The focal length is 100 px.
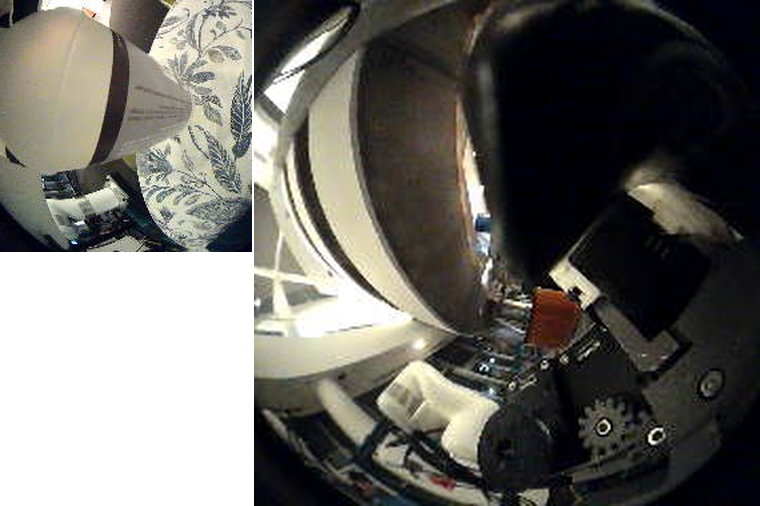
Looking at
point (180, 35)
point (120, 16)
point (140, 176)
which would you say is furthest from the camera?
point (120, 16)

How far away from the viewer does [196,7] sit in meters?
0.060

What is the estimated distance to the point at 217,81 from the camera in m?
0.086

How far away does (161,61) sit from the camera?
0.144 metres

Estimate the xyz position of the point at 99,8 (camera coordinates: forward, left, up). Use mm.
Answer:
(2309, 1526, 4677)

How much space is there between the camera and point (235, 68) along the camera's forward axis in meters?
0.063

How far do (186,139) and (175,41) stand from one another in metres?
0.165

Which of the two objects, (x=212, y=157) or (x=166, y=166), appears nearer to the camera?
(x=212, y=157)

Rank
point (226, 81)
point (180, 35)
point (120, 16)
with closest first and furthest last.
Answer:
point (226, 81)
point (180, 35)
point (120, 16)

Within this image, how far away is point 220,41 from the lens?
0.208ft

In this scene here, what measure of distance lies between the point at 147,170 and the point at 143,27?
5.243 feet

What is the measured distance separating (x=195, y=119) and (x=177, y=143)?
0.046 m

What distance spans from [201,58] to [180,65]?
1.43 inches

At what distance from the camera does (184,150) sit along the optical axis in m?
0.138

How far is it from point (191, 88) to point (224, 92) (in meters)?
0.048

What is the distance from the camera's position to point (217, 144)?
101 mm

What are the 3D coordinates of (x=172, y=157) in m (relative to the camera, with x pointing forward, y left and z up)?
(0.155, -0.072, -0.056)

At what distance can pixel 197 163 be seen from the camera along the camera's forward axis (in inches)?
4.92

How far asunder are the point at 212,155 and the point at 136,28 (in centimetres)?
171.7

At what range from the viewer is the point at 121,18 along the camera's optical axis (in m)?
1.251

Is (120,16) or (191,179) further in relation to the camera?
(120,16)

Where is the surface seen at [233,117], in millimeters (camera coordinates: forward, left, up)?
(81, -130, -3)

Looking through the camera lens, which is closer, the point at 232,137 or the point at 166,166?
the point at 232,137
